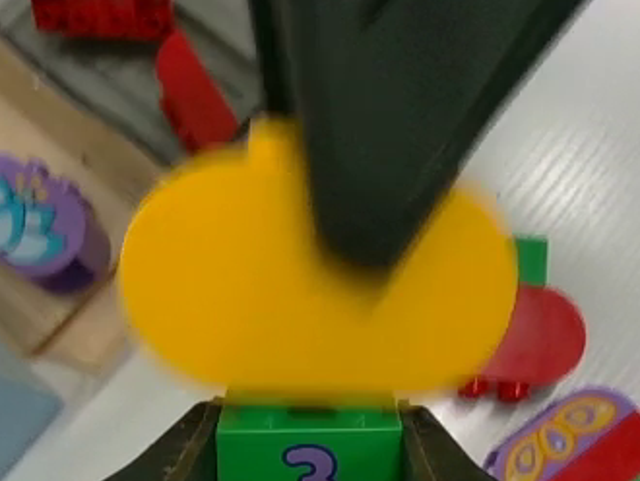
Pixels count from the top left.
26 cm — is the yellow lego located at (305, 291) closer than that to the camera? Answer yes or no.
Yes

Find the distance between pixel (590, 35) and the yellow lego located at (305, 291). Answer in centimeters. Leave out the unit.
29

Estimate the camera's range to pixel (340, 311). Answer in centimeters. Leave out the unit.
12

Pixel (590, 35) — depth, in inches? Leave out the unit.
14

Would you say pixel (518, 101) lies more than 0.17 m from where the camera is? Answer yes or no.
Yes

